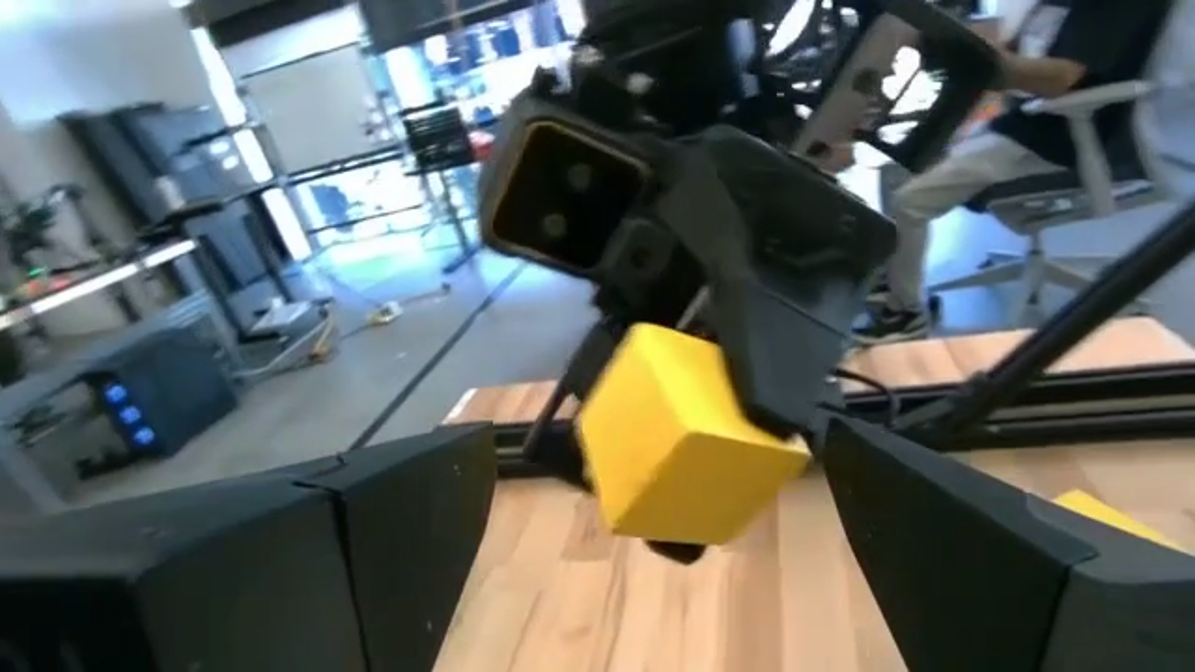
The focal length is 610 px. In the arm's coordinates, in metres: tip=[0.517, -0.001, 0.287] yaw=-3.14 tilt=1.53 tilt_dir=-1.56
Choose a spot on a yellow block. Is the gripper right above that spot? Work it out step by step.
Yellow block: at (691, 467)
Going straight down, the gripper lands at: (659, 448)
Gap right in the image ≈ 0.005 m
Gap up in the image ≈ -0.006 m
Image right, in the arm's axes = (cos(yaw), sin(yaw)) = (cos(-3.14), sin(-3.14)) = (-1.000, -0.002)
Image up, in the arm's axes = (-sin(yaw), cos(yaw)) = (0.002, -1.000)
Move = gap right · image right + gap up · image up = 0.005 · (-1.000, -0.002) + (-0.006) · (0.002, -1.000) = (-0.005, 0.006) m
Target = tip + move = (0.517, -0.001) + (-0.005, 0.006) = (0.512, 0.005) m
Distance to move = √((-0.005)² + 0.006²) = 0.008 m
Lined up (within 0.02 m)? 0.008 < 0.02, so yes
